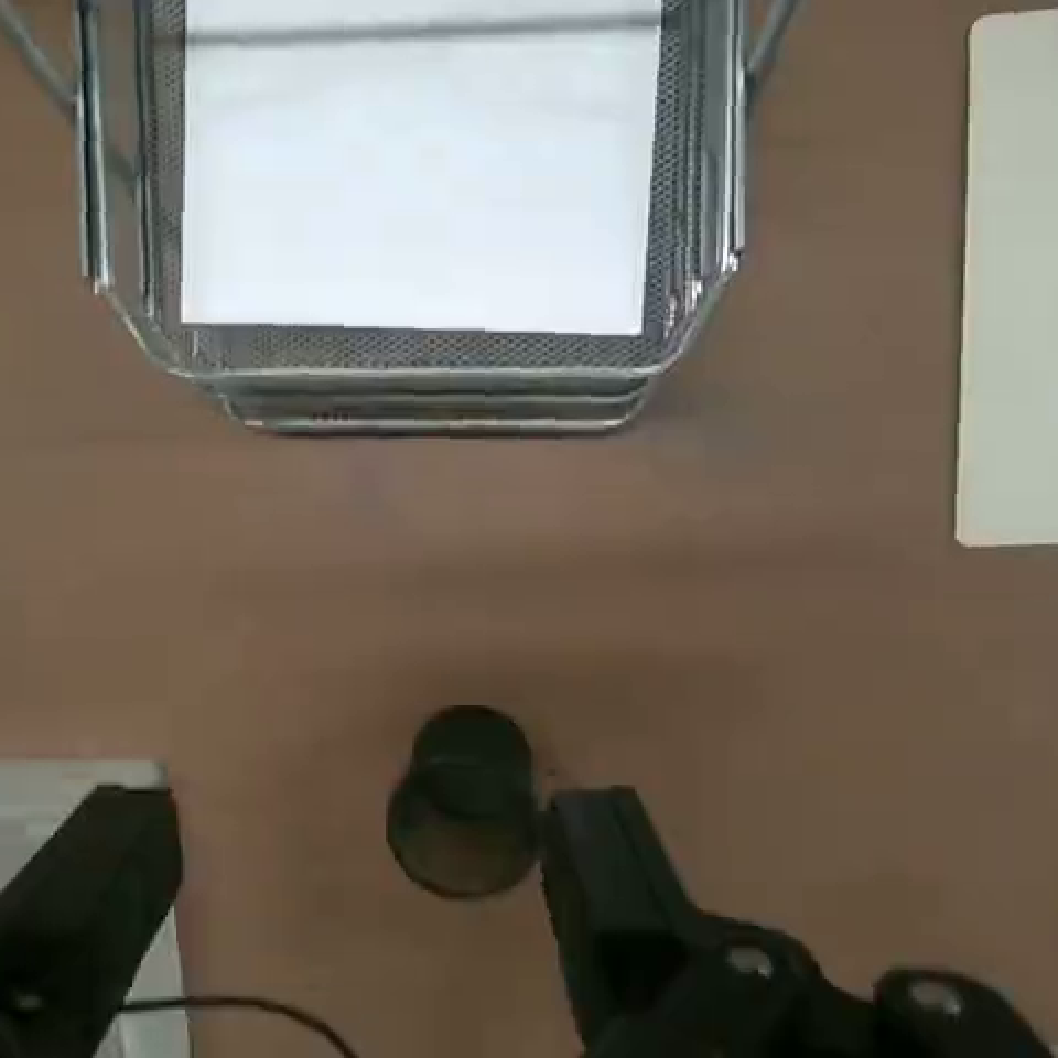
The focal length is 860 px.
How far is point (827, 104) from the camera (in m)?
0.506
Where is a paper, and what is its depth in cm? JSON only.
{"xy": [426, 177], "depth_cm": 38.0}
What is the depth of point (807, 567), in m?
0.540
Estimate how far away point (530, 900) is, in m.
0.587
